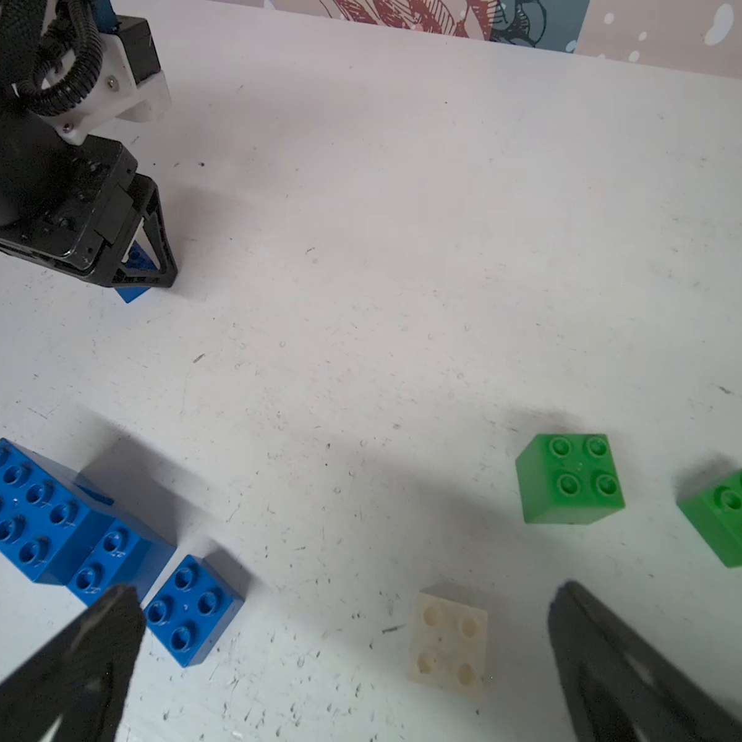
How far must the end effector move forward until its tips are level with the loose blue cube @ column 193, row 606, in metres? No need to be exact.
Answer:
0.06 metres
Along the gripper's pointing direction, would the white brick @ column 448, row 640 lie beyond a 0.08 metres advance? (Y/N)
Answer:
N
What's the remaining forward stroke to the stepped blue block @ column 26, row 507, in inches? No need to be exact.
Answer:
3 inches
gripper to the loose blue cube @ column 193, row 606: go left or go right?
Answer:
left
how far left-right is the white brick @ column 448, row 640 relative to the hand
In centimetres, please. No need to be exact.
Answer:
4 centimetres right
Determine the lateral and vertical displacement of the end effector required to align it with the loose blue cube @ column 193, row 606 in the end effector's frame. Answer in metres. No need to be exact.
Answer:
0.07 metres left and 0.09 metres down
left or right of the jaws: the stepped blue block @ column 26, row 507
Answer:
left
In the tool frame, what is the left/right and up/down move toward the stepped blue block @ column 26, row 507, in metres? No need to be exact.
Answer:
0.14 metres left and 0.04 metres down
